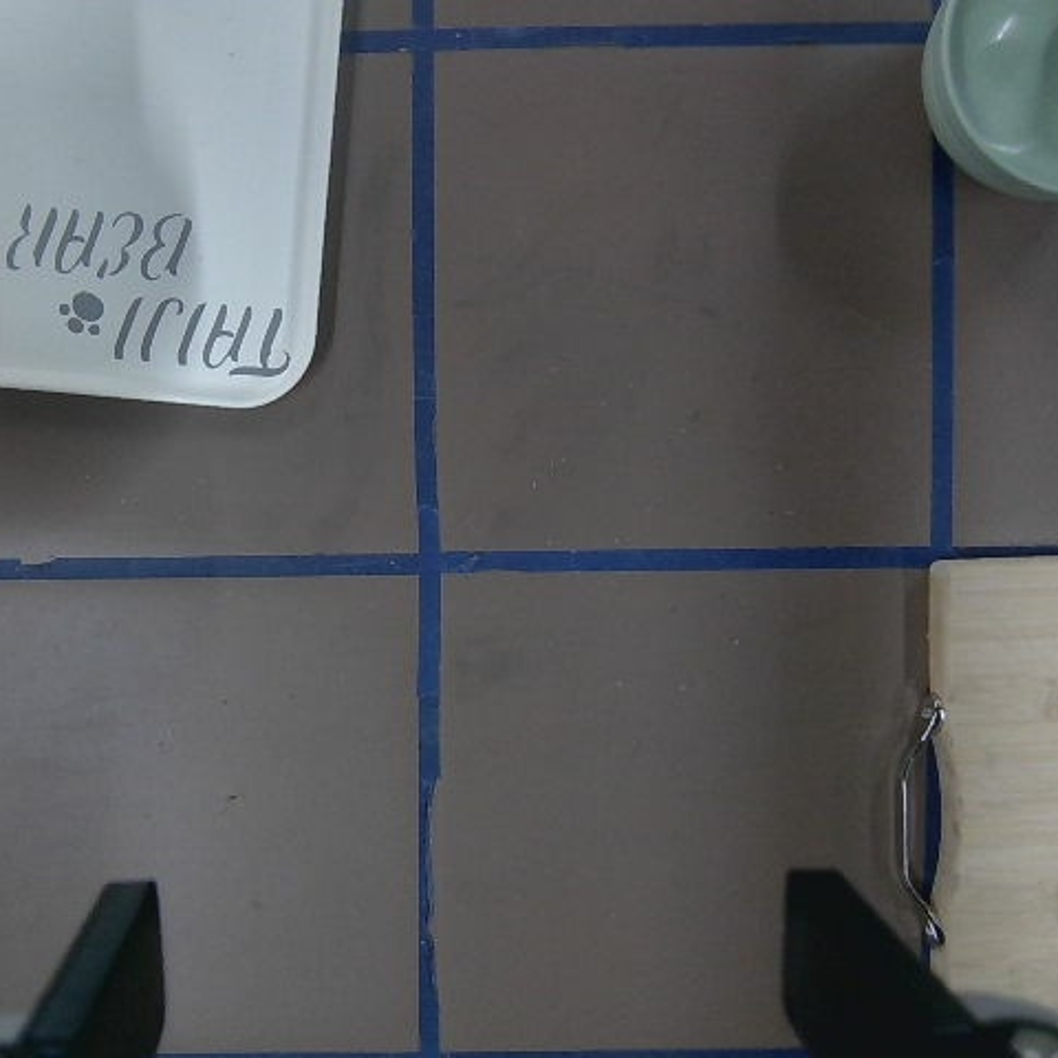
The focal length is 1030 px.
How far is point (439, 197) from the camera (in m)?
0.47
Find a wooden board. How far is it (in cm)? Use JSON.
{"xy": [1010, 618], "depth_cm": 45.9}
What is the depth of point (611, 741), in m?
0.48
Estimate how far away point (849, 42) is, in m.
0.46
